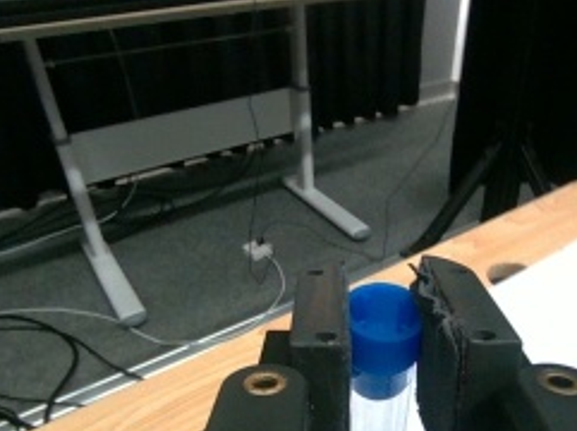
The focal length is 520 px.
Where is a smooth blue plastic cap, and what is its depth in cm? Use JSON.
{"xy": [384, 310], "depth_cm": 9.3}
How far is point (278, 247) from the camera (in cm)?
166.8
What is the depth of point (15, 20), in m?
0.909
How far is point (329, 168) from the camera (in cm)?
214.9
